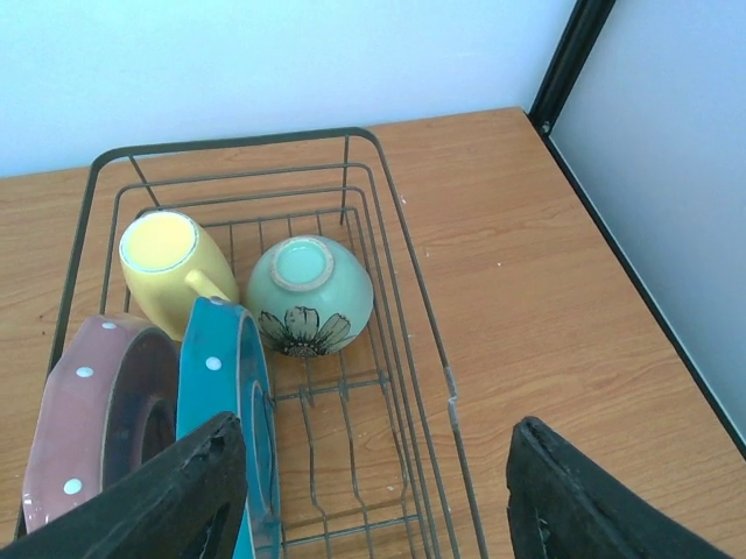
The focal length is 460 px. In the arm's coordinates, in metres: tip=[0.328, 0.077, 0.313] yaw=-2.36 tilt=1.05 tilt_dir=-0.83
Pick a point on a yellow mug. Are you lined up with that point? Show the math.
Yellow mug: pixel (163, 262)
Where the gripper would land, going straight down: (358, 530)
Offset right in the picture ≈ -0.144 m
Offset up in the picture ≈ 0.160 m
Picture right, in the arm's axes = (cos(yaw), sin(yaw)) = (cos(-2.36), sin(-2.36)) = (-0.710, -0.704)
Picture up, in the arm's axes = (-sin(yaw), cos(yaw)) = (0.704, -0.710)
Move = offset right × picture right + offset up × picture up = -0.144 × (-0.710, -0.704) + 0.160 × (0.704, -0.710) = (0.215, -0.012) m
New position = tip + move = (0.328, 0.077) + (0.215, -0.012) = (0.543, 0.065) m
Length of the move = √(0.215² + (-0.012)²) = 0.215 m
Lined up (within 0.02 m)? 0.215 ≥ 0.02, so no
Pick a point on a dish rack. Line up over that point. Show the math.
Dish rack: pixel (398, 233)
Where the gripper would land, going straight down: (358, 530)
Offset right in the picture ≈ 0.038 m
Offset up in the picture ≈ 0.290 m
Picture right, in the arm's axes = (cos(yaw), sin(yaw)) = (cos(-2.36), sin(-2.36)) = (-0.710, -0.704)
Picture up, in the arm's axes = (-sin(yaw), cos(yaw)) = (0.704, -0.710)
Move = offset right × picture right + offset up × picture up = 0.038 × (-0.710, -0.704) + 0.290 × (0.704, -0.710) = (0.177, -0.233) m
New position = tip + move = (0.328, 0.077) + (0.177, -0.233) = (0.505, -0.156) m
Length of the move = √(0.177² + (-0.233)²) = 0.293 m
Already lined up (within 0.02 m)? 0.293 ≥ 0.02, so no
